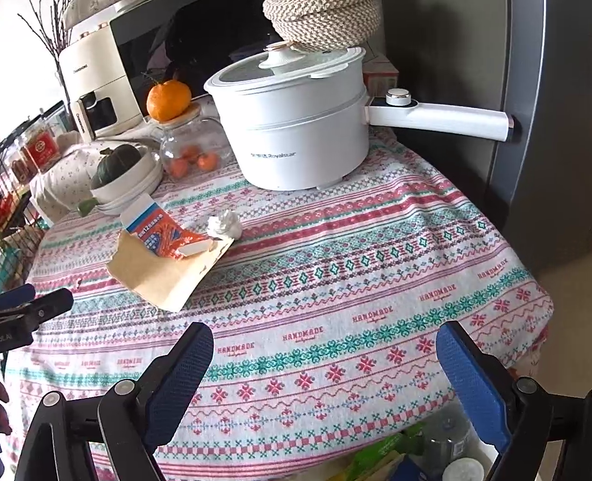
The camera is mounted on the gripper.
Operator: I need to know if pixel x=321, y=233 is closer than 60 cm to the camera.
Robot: Yes
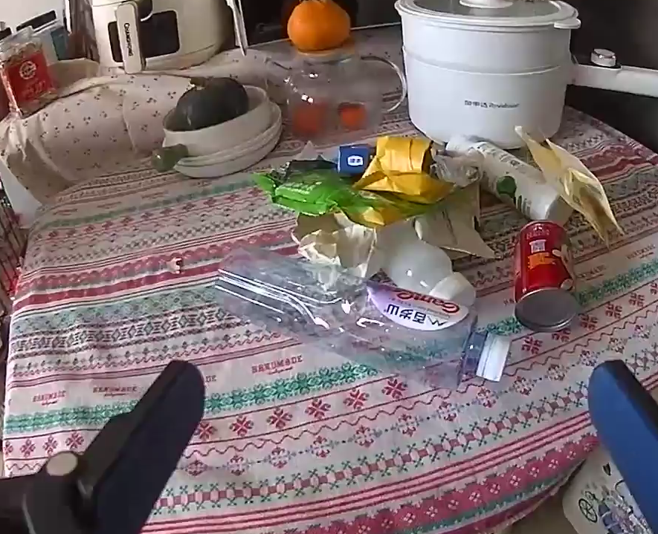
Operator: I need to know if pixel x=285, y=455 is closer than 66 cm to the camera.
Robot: Yes
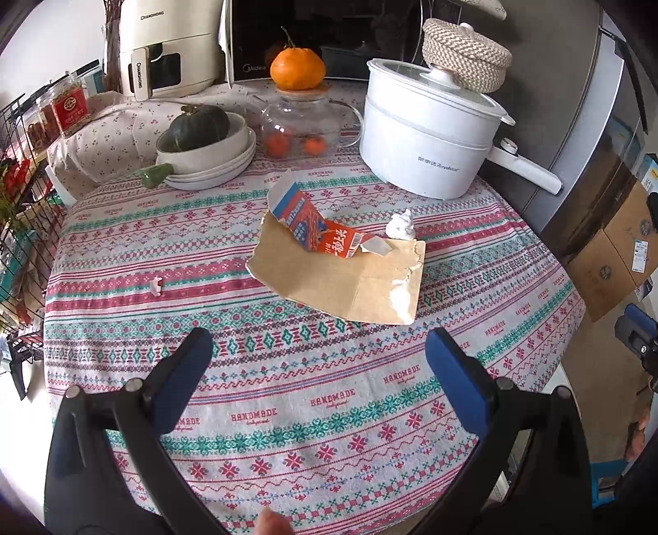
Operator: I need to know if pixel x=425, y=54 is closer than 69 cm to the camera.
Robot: Yes
